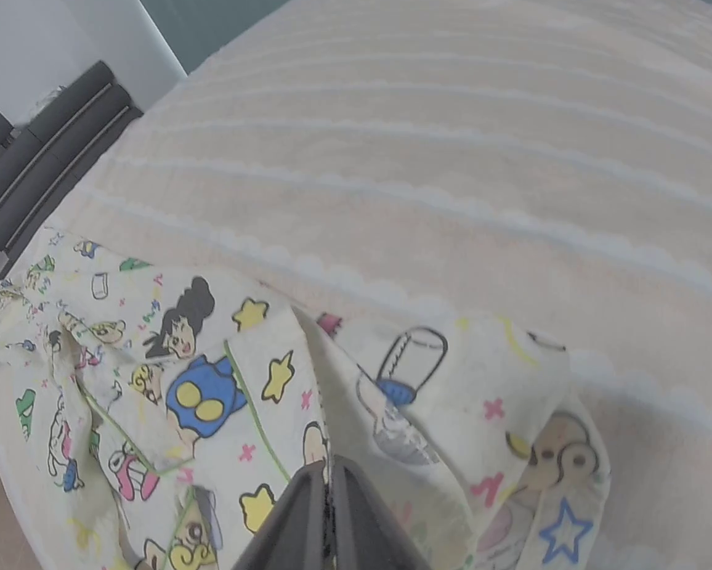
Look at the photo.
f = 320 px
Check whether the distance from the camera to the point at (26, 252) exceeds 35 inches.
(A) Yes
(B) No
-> (B)
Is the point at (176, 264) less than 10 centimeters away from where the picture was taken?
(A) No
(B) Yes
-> (A)
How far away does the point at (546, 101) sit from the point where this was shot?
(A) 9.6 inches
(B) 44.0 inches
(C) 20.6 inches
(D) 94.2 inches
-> (A)
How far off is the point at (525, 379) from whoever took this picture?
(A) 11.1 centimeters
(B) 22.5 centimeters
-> (A)
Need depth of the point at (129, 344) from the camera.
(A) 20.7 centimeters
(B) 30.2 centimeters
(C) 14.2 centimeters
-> (A)
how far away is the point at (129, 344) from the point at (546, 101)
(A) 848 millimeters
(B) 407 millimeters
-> (B)
